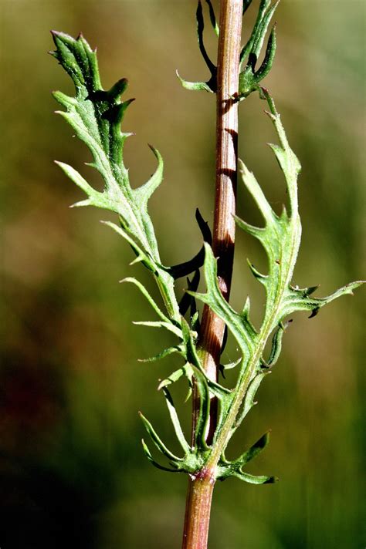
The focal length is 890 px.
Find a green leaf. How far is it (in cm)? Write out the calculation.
Location: (108, 156)
Endpoints: (62, 33), (175, 318)
Span in the image = √((175 - 62)² + (318 - 33)²) = 307 px
Real span ≈ 4.1 cm
Distance = focal length × real span / span in the image = 890 × 4.1 / 307 = 11.9 cm
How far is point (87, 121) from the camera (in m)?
0.119
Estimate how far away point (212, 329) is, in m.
0.118
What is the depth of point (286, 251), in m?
0.116
